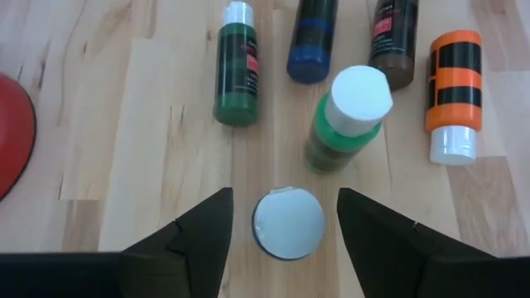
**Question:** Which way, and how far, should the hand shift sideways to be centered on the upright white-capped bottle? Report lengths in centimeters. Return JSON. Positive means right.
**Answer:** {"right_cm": -0.2}

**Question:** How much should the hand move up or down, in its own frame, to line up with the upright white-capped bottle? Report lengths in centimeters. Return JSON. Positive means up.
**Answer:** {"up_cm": -0.5}

